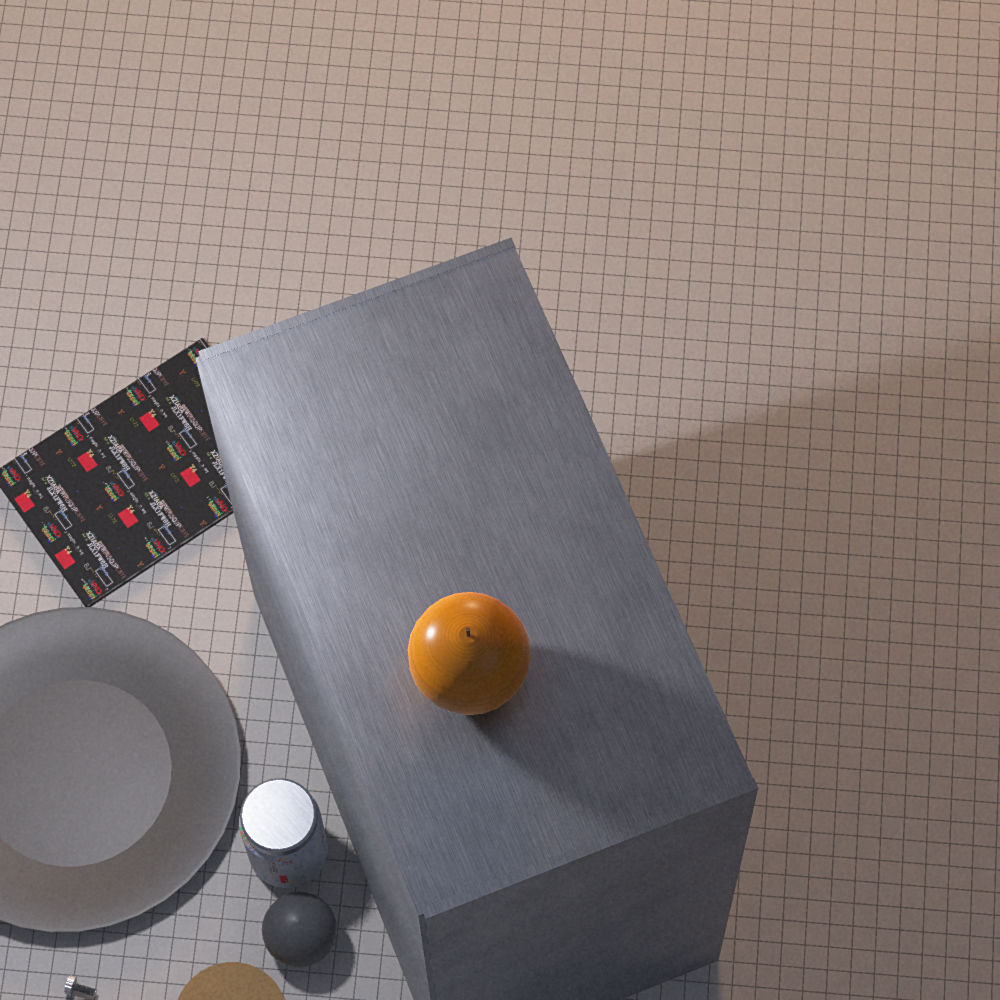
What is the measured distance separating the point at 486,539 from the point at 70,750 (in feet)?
1.84

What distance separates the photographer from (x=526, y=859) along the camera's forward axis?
75.46 inches

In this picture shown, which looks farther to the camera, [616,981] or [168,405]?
[168,405]

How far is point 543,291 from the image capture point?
8.424 ft

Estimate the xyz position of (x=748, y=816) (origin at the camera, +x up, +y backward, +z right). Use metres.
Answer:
(-0.202, -1.987, 0.159)

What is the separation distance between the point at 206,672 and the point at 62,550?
6.33 inches

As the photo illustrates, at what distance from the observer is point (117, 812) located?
2402 mm

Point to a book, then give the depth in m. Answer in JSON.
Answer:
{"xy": [124, 480], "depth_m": 2.499}

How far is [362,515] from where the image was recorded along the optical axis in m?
2.00

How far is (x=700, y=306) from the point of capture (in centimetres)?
256.1

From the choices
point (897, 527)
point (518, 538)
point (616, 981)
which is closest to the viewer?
point (518, 538)

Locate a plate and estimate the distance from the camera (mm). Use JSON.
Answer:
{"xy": [106, 767], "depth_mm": 2415}

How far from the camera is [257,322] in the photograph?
2.56m

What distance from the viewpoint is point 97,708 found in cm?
243.3

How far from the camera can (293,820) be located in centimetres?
229.6

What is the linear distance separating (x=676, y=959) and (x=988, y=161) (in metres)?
0.75

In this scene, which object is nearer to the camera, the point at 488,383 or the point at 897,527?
the point at 488,383

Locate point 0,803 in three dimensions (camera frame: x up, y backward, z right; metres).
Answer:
(-0.235, -2.405, -0.387)

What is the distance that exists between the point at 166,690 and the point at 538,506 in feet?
1.75
